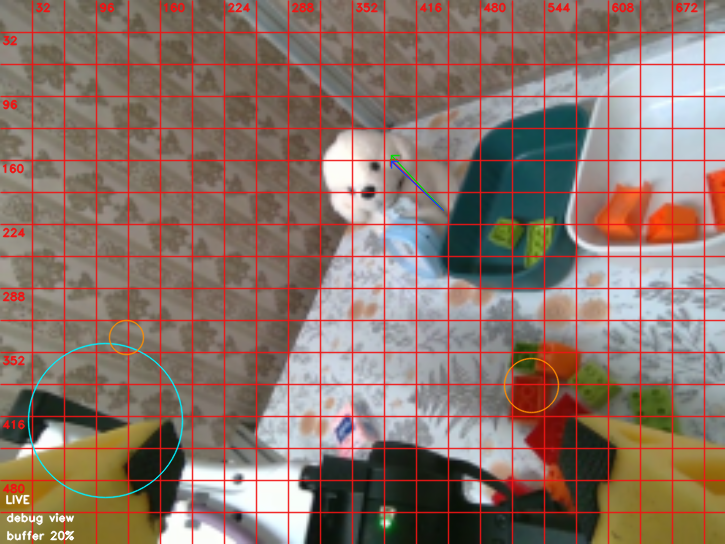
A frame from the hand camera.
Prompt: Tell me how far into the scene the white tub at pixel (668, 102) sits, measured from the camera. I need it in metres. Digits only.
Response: 0.502

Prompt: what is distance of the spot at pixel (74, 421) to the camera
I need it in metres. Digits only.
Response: 0.281

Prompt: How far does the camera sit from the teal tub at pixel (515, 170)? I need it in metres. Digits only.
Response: 0.638

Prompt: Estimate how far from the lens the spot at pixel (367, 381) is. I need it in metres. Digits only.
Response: 0.666

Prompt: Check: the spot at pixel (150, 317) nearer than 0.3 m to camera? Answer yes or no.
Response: No.

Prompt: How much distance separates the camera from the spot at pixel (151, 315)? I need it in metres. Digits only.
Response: 0.769

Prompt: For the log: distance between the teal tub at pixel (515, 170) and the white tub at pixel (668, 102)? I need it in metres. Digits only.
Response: 0.195

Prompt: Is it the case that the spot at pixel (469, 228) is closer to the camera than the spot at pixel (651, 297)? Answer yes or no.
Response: No.

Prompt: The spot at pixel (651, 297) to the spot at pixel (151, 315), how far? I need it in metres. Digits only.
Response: 0.741

